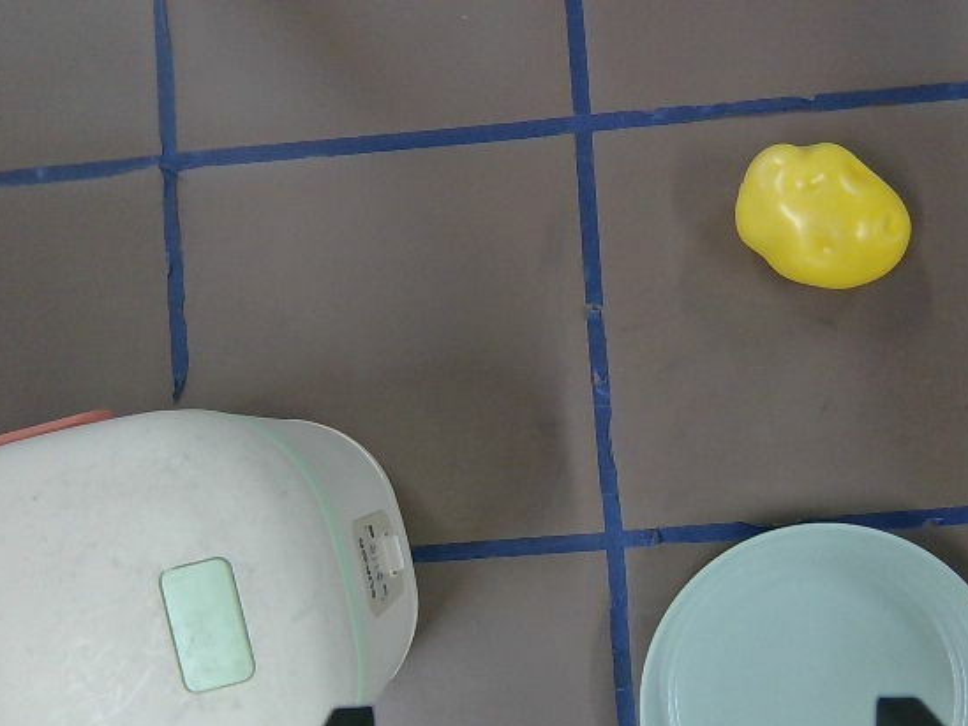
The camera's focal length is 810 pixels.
In a nearest-first ordering of the button @ (205, 624) and the yellow pepper @ (824, 214) by distance from the camera, would placing the yellow pepper @ (824, 214) second be correct or wrong? Answer: correct
If the button @ (205, 624) is the target, is a leftward correction in the camera view the wrong move? Answer: no
Were the wrist camera rolled upside down about its lens axis, would the button @ (205, 624) show up to the left or right of the yellow pepper @ (824, 214)? Answer: right
Within the frame, could more equal-width items be lined up side by side to the left of the yellow pepper @ (824, 214) than to its right? Answer: yes
Which side of the photo, bottom or top, should a crop start from so that the yellow pepper @ (824, 214) disappears before the button @ (205, 624)? Answer: top
